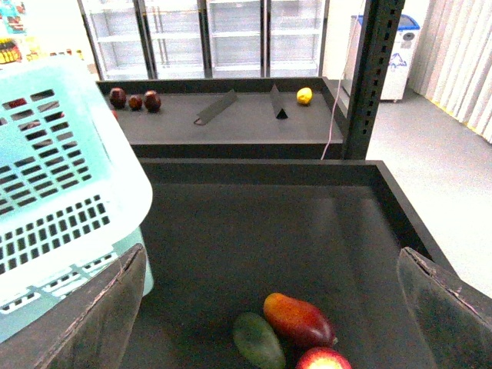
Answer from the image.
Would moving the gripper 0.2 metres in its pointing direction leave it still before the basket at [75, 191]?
Yes
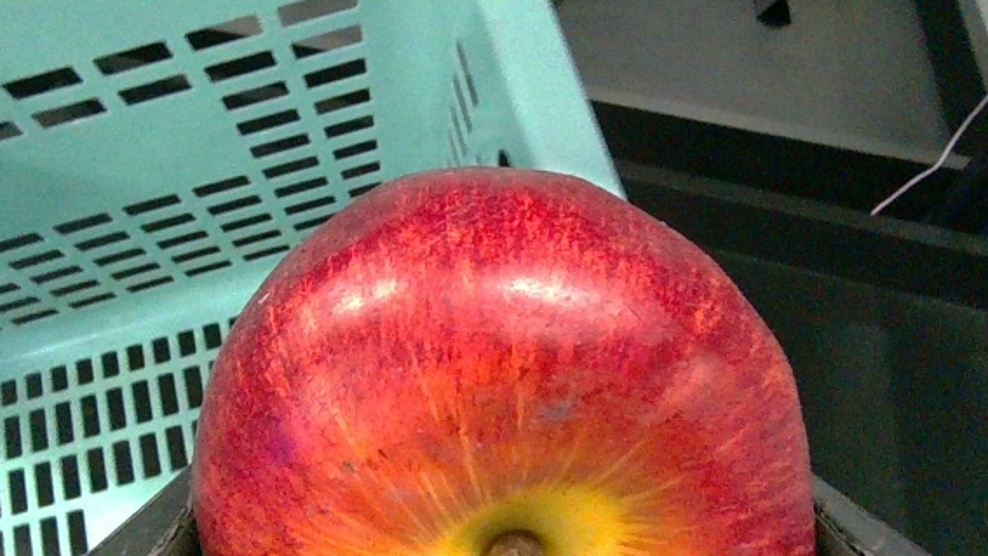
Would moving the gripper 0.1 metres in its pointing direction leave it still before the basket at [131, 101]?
Yes
